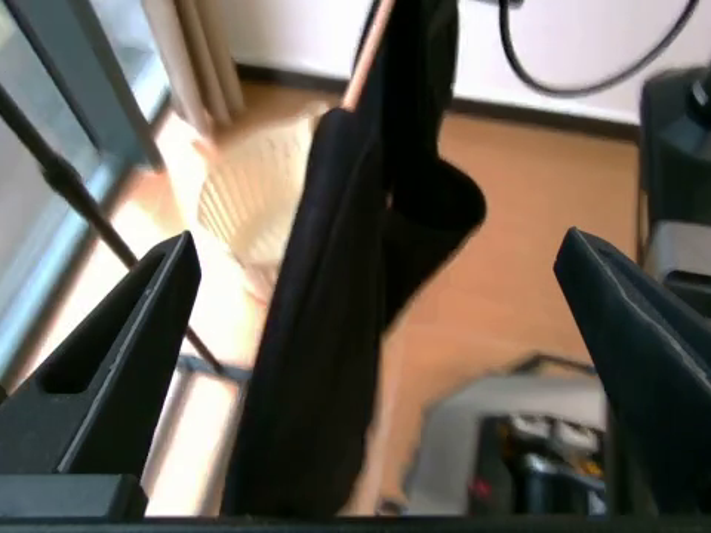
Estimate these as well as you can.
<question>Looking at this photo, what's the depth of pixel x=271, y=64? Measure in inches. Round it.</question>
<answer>About 63 in</answer>
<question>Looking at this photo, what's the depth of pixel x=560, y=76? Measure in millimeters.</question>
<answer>About 1432 mm</answer>
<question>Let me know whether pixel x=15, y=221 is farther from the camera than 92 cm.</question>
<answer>Yes</answer>
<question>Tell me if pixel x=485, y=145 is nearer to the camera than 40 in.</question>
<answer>No</answer>
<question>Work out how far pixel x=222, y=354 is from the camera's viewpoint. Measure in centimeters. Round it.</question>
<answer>About 123 cm</answer>
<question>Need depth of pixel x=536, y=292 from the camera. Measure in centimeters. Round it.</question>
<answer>About 132 cm</answer>
